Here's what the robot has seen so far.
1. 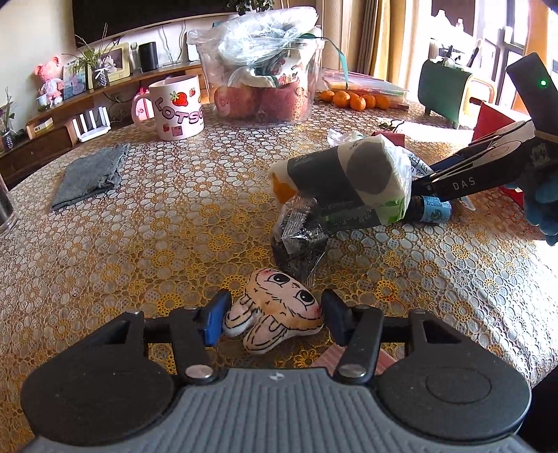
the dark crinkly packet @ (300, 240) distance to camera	16 centimeters
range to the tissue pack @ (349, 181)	16 centimeters
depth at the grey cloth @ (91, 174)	29 centimeters
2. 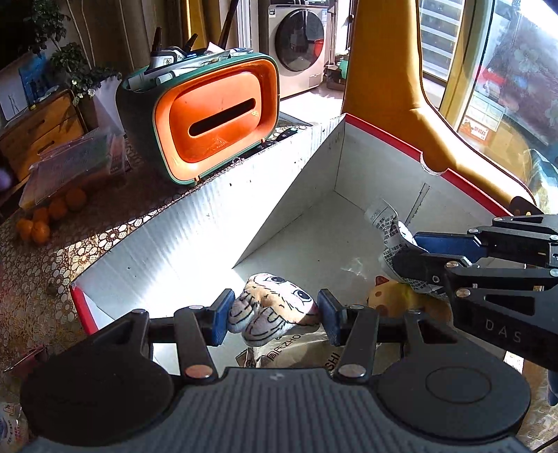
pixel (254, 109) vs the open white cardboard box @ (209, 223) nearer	The open white cardboard box @ (209, 223)
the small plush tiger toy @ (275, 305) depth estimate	12 centimeters
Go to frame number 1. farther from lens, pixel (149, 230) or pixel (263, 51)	Pixel (263, 51)
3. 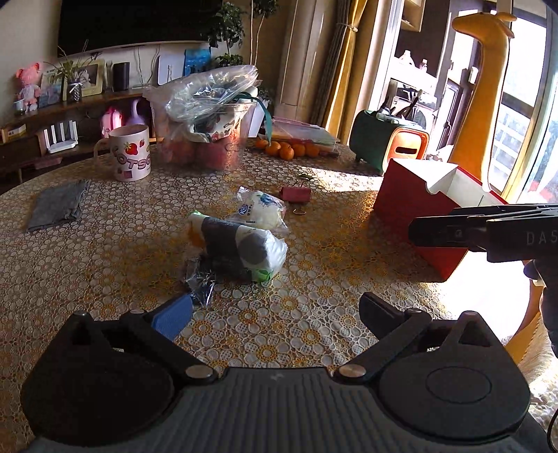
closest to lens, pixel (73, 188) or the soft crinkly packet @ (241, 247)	The soft crinkly packet @ (241, 247)
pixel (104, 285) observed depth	25 centimeters
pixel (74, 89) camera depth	109 centimeters
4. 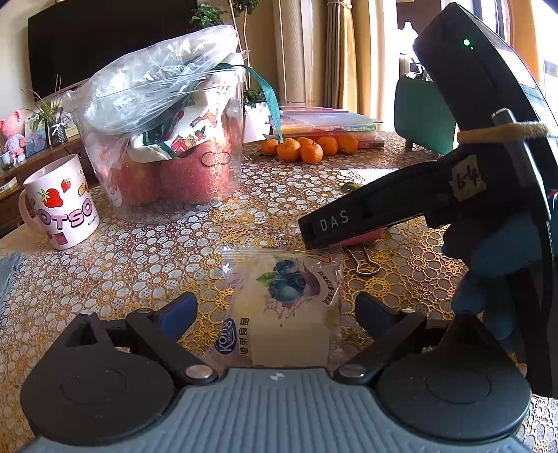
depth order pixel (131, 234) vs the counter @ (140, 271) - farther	Pixel (131, 234)
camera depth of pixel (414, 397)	4 centimeters
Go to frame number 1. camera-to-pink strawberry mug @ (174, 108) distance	33 centimeters
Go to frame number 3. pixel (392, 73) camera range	152 centimeters
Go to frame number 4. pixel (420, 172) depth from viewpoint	9 centimeters
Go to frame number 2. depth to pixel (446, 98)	68 centimeters
